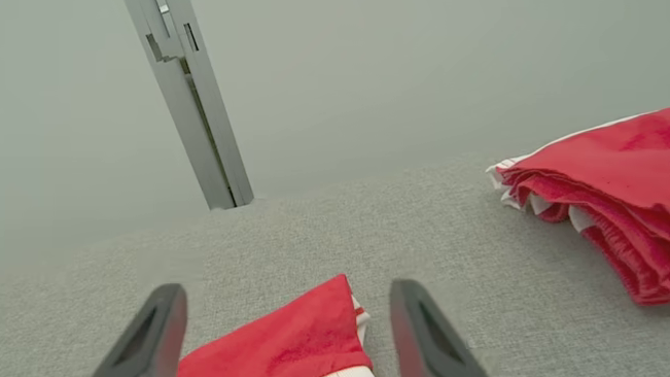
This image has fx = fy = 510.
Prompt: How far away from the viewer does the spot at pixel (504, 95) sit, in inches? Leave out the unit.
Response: 29.1

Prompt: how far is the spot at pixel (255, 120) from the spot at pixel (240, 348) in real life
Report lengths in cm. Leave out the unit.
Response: 53.9

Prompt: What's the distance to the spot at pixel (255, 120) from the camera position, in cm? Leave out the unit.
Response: 73.8

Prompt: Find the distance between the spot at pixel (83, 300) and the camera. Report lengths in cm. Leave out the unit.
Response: 36.1

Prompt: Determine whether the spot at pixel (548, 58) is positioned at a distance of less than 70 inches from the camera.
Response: Yes.

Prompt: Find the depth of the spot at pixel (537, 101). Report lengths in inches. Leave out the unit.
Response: 29.3

